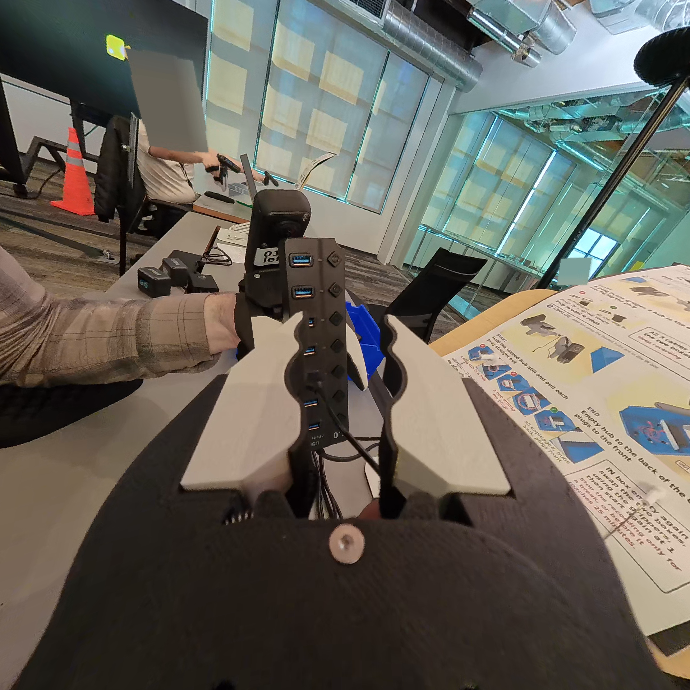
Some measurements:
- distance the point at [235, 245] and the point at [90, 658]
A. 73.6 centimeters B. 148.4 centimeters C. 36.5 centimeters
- B.
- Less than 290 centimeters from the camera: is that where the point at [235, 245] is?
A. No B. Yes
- B.
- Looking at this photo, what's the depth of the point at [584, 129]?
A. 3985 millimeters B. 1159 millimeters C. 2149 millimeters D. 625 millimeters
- A.
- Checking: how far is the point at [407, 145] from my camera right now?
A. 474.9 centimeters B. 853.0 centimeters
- A.
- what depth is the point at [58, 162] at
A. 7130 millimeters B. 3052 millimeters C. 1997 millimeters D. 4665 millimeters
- B.
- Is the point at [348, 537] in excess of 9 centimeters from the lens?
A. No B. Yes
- A.
